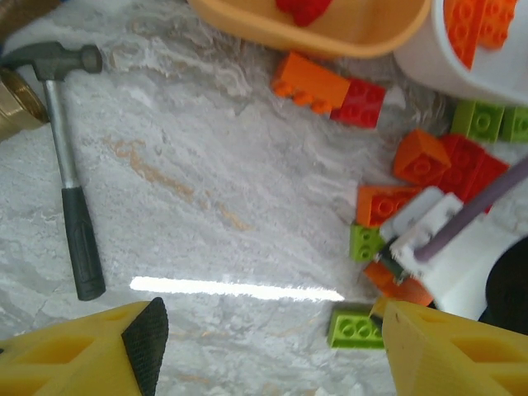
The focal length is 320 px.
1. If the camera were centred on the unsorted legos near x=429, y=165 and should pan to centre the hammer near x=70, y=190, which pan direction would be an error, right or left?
right
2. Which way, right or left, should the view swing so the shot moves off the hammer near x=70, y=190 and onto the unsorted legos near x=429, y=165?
right
